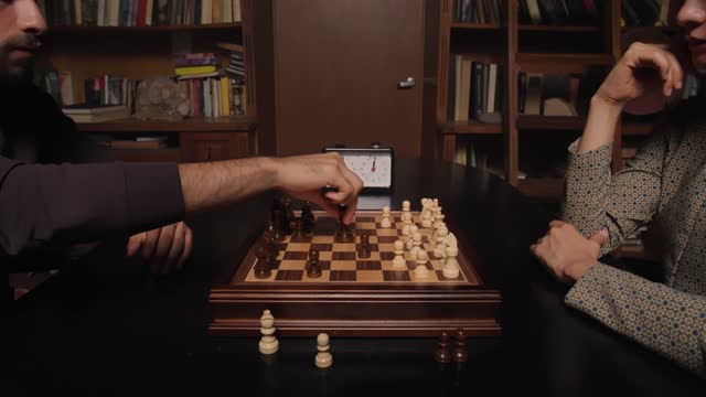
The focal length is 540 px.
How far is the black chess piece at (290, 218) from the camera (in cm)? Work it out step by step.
Endpoints: (287, 197), (292, 233)
True size ≈ 8.7 cm
Size in pixels = √((292 − 287)² + (233 − 197)²) = 36 px
Depth = focal length × true size / size in pixels = 540 × 8.7 / 36 = 130.5 cm
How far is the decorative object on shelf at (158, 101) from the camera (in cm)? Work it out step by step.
Endpoints: (134, 101), (190, 101)
True size ≈ 36.6 cm
Size in pixels = 190 − 134 = 56 px
Depth = focal length × true size / size in pixels = 540 × 36.6 / 56 = 352.9 cm
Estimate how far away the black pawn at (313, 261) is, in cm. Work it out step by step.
Endpoints: (314, 248), (313, 278)
True size ≈ 5.3 cm
Size in pixels = √((314 − 313)² + (278 − 248)²) = 30 px
Depth = focal length × true size / size in pixels = 540 × 5.3 / 30 = 95.4 cm
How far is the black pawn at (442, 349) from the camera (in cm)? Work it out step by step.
Endpoints: (443, 331), (443, 364)
True size ≈ 4.7 cm
Size in pixels = 364 − 331 = 33 px
Depth = focal length × true size / size in pixels = 540 × 4.7 / 33 = 76.9 cm
